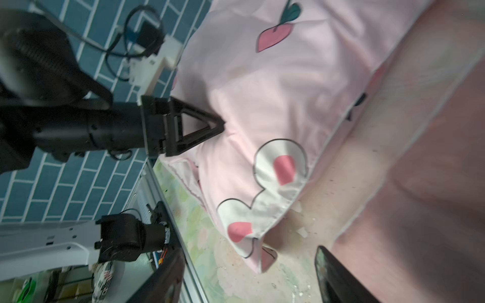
<question>Tell me how much farther the gripper must advance to line up with the pink fabric located at 280,62. Answer in a sentence.</question>
<answer>Moving straight along its axis, the tool tip reaches the level of the pink fabric located at 280,62 after 5.7 in.</answer>
<question>What's the sideways correction so the jaws line up with the pink fabric located at 280,62? Answer in a sentence.</question>
<answer>Relative to the jaws, the side-to-side position of the pink fabric located at 280,62 is 1.5 in to the right.</answer>
<question>How much higher or lower than the tool line is the pink fabric located at 280,62, as seen by the wrist camera? Answer in a sentence.</question>
<answer>The gripper's vertical error to the pink fabric located at 280,62, expressed in its own frame, is 3.5 in up.</answer>
